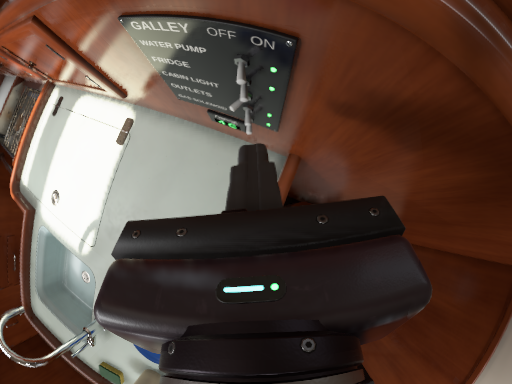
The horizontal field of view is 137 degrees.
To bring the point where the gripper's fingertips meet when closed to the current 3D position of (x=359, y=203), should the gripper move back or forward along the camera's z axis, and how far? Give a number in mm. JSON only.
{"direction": "back", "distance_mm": 86}

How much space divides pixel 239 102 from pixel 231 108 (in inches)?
0.51

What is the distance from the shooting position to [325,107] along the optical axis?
0.224 m

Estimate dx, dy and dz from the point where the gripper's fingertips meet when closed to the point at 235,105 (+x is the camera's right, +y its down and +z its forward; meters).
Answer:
(-0.024, -0.081, 0.093)

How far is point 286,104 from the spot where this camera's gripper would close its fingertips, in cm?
13.3

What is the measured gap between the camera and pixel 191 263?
0.062 meters

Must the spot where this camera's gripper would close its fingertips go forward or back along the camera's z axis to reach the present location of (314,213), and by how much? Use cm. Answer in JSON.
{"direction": "back", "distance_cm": 8.7}

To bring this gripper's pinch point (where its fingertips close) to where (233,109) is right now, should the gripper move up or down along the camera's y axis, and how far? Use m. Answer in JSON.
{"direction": "up", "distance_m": 0.076}

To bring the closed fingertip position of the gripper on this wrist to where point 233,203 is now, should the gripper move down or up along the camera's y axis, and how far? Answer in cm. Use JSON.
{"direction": "down", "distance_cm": 3.3}

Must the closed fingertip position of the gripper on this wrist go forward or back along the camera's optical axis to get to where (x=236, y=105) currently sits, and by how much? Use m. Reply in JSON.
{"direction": "forward", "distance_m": 0.093}

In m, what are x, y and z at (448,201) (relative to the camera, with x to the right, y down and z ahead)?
(0.352, 0.017, 0.280)

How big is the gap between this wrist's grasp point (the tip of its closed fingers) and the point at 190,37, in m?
0.141

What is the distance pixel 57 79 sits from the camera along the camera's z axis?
0.429 m

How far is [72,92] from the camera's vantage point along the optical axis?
540 millimetres

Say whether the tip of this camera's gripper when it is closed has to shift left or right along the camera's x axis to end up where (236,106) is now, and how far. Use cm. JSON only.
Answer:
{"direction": "left", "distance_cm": 2.3}

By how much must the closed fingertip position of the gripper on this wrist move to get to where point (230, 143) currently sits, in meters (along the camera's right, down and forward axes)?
(-0.060, -0.090, 0.346)

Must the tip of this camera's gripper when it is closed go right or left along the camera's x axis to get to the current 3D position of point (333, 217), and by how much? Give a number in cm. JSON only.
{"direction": "right", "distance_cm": 2.9}

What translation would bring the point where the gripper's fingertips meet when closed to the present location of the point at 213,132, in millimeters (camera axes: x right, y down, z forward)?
(-104, -120, 349)
